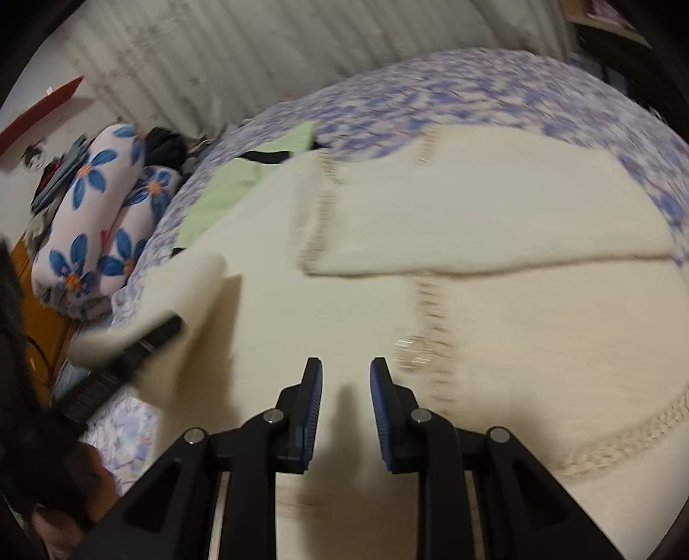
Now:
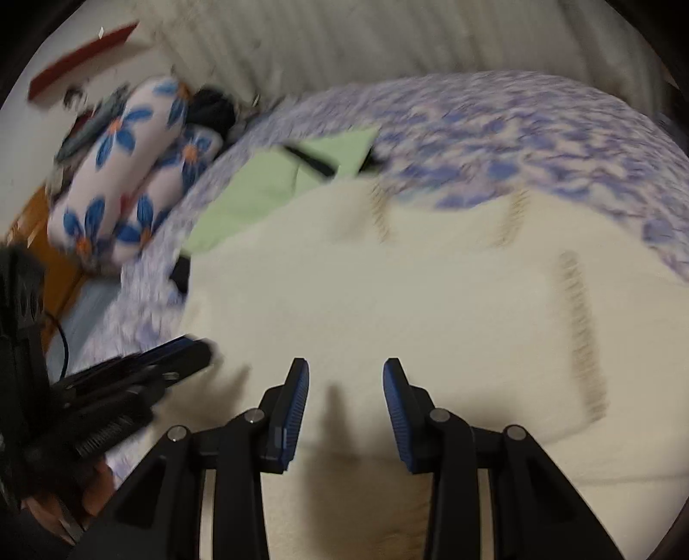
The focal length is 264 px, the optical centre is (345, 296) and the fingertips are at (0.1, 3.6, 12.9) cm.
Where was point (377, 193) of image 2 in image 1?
[327, 158]
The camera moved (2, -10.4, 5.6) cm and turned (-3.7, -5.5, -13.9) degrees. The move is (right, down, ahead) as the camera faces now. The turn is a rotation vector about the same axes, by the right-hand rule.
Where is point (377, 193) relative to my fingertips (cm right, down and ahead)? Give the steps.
In image 1: (327, 158)
Lens distortion: too large to triangulate
Estimated depth ≈ 27.6 cm
Right of the camera ≈ 3.6 cm
Down from the camera ≈ -11.5 cm
From the fingertips = (right, down, depth) - fingertips = (3.6, -11.5, 27.6) - (0.1, 3.6, 12.9) = (3.5, -15.1, 14.7) cm
Would closing now pinch that exact spot? no
